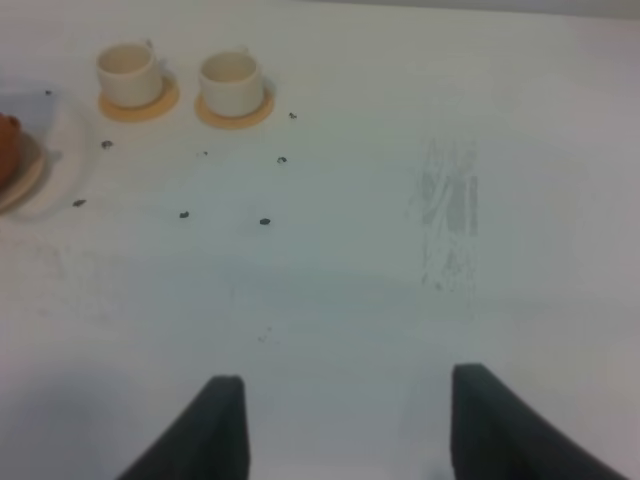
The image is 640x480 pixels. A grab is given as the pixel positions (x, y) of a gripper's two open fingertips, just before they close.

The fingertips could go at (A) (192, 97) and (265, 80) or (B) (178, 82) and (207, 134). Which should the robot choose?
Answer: A

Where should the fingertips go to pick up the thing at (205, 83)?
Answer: [[191, 100], [274, 89]]

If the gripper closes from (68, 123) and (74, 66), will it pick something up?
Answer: No

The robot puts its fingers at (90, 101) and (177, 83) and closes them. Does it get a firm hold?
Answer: Yes

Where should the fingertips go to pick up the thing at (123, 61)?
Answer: [[92, 92], [172, 77]]

